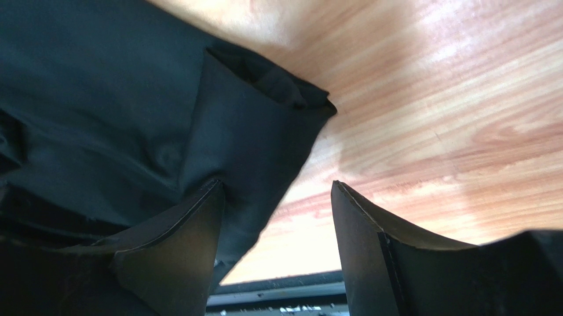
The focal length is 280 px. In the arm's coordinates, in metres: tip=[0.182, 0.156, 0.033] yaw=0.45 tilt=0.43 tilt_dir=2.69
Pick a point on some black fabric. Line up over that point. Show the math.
Black fabric: at (149, 109)
Going straight down, the gripper lands at: (276, 189)
Gap right in the image ≈ -0.082 m
Gap up in the image ≈ 0.031 m
Image right, in the arm's axes = (cos(yaw), sin(yaw)) = (cos(0.45), sin(0.45)) = (0.900, 0.435)
Image up, in the arm's axes = (-sin(yaw), cos(yaw)) = (-0.435, 0.900)
Move = gap right × image right + gap up × image up = -0.082 × (0.900, 0.435) + 0.031 × (-0.435, 0.900) = (-0.087, -0.008) m
New position = tip + move = (0.182, 0.156) + (-0.087, -0.008) = (0.095, 0.148) m
Length of the move = √((-0.087)² + (-0.008)²) = 0.087 m
Lined up before moving (within 0.02 m)? 0.087 ≥ 0.02, so no
